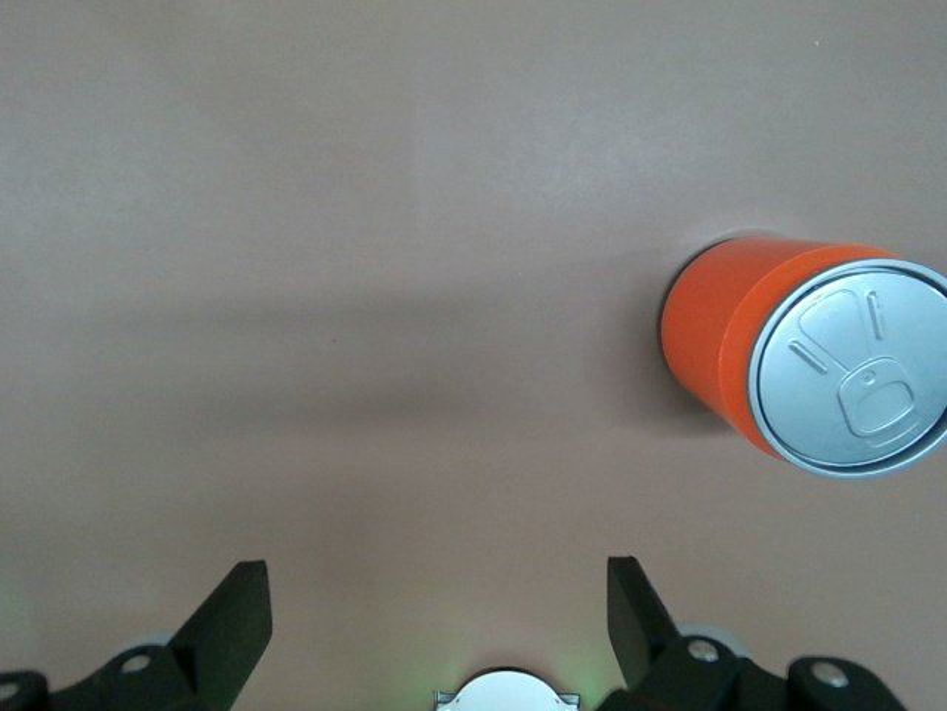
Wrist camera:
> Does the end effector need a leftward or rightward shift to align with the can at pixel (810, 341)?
The can at pixel (810, 341)? right.
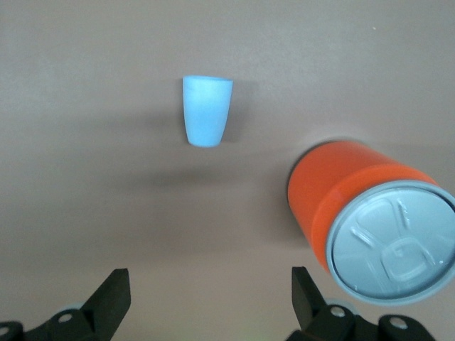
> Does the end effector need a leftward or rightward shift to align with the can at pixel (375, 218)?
The can at pixel (375, 218)? right.
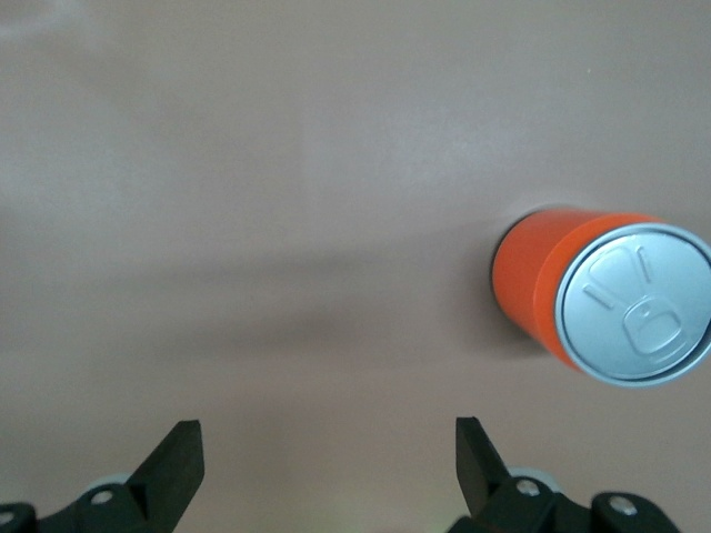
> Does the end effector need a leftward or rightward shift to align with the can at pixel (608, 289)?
The can at pixel (608, 289)? right.
